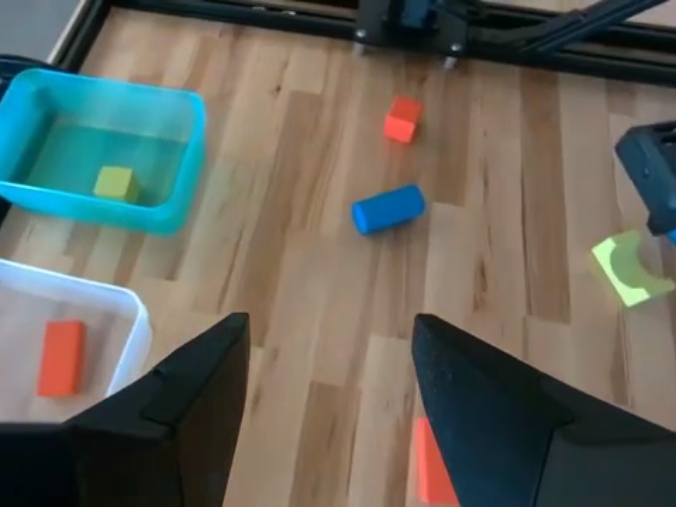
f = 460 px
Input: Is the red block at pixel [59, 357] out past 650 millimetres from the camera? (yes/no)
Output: No
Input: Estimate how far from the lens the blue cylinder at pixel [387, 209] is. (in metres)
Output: 0.422
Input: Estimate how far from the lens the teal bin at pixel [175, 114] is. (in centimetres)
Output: 43.3
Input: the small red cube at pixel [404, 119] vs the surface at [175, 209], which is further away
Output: small red cube at pixel [404, 119]
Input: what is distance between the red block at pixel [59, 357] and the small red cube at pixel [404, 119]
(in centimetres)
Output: 38.1
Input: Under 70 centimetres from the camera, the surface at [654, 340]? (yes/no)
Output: Yes
